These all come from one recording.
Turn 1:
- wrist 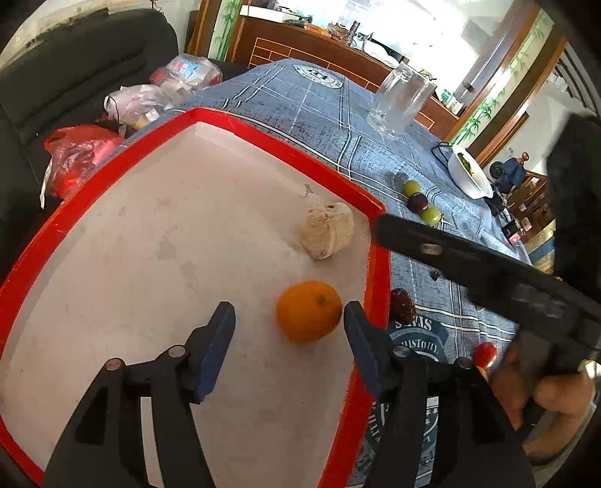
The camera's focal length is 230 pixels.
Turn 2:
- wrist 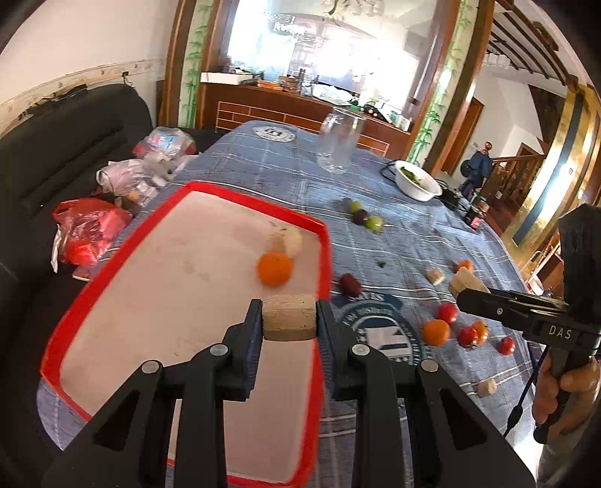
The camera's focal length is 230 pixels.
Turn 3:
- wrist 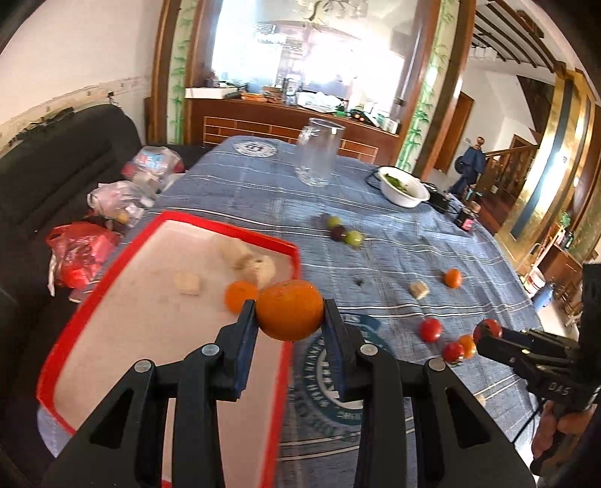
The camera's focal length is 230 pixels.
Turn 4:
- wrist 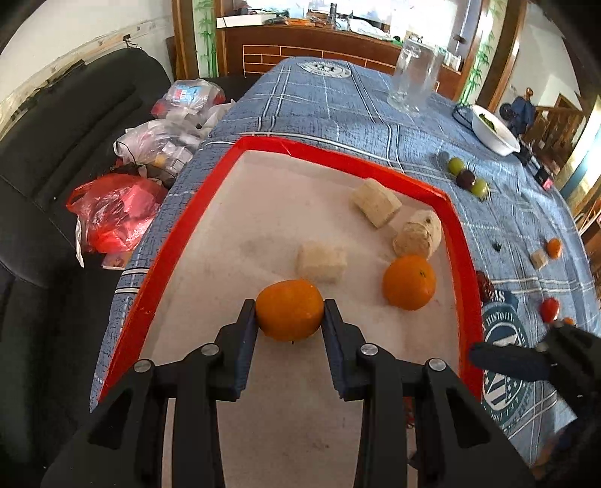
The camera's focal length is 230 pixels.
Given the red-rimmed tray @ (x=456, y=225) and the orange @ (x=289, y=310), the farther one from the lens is the red-rimmed tray.
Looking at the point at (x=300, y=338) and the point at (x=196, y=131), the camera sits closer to the point at (x=300, y=338).
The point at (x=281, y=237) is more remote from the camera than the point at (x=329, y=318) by 0.056 m.
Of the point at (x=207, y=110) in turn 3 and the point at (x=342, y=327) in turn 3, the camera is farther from the point at (x=207, y=110) in turn 3.
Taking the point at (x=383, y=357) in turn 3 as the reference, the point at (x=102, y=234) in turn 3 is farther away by 0.441 m.
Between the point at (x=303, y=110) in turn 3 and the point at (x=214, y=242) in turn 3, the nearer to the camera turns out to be the point at (x=214, y=242) in turn 3.
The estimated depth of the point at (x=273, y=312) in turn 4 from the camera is 0.102 m.
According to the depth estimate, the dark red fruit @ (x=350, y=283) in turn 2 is 0.256 m from the camera.
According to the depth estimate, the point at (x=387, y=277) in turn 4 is 0.135 m from the camera.
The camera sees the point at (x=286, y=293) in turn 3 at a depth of 0.107 m.
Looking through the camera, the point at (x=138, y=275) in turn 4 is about 0.136 m away.
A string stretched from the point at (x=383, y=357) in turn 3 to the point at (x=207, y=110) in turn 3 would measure 1.347 m.
